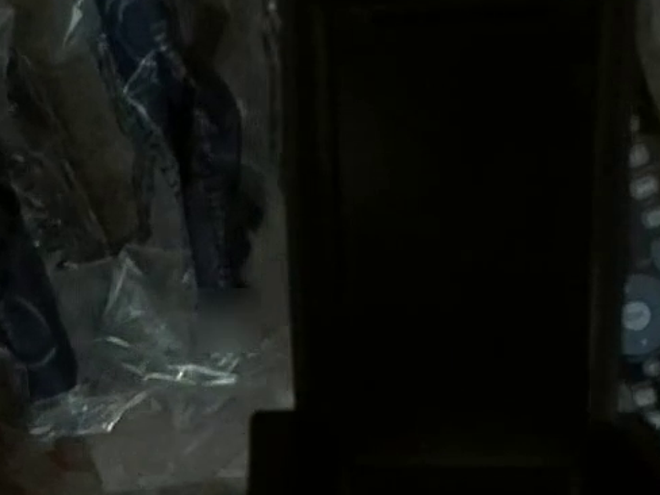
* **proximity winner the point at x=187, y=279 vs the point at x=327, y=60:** the point at x=327, y=60
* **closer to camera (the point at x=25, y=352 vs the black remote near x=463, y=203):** the black remote near x=463, y=203
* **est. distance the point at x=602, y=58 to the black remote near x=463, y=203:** 2.7 cm
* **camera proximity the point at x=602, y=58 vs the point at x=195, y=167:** the point at x=602, y=58
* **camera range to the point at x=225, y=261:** 32.6 cm
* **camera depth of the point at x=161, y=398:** 35.8 cm
